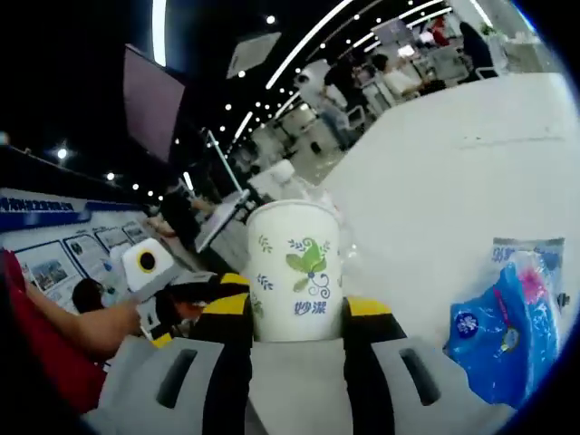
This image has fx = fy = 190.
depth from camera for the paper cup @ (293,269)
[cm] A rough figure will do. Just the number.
9
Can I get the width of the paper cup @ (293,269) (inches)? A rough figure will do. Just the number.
2
